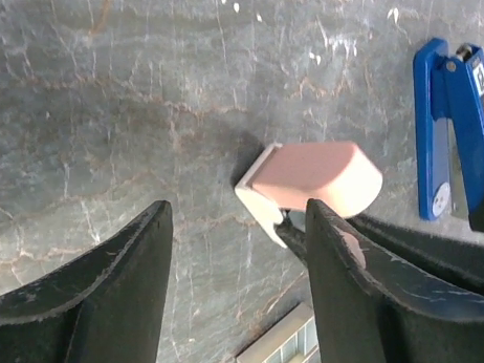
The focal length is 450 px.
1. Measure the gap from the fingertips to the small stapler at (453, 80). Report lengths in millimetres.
200
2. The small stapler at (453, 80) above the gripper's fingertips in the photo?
yes
